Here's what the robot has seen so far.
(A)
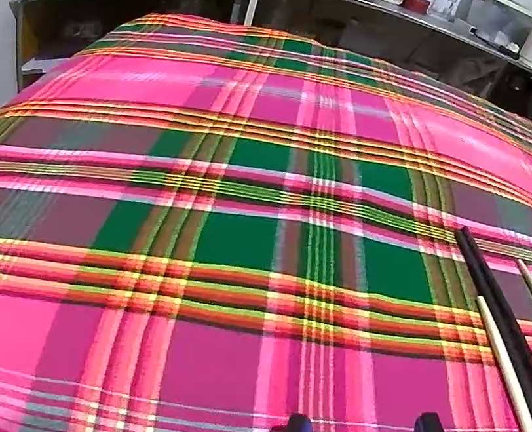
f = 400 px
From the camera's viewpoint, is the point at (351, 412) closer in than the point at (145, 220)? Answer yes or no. yes
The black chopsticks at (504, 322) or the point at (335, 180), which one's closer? the black chopsticks at (504, 322)
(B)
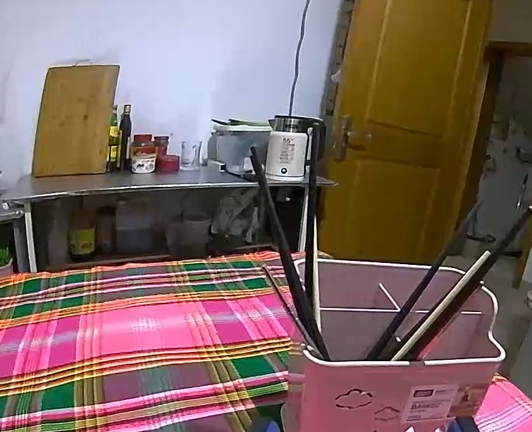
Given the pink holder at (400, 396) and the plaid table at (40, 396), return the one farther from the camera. the plaid table
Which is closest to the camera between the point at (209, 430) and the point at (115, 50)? the point at (209, 430)
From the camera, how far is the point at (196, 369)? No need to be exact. about 0.37 m
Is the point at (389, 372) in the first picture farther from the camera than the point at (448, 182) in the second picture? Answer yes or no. no
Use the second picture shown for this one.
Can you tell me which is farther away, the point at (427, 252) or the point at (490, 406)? the point at (427, 252)
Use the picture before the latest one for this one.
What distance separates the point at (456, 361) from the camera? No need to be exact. about 0.15 m
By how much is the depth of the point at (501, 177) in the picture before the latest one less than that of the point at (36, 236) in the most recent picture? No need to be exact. 0.94 m
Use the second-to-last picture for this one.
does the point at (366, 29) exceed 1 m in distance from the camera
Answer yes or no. yes
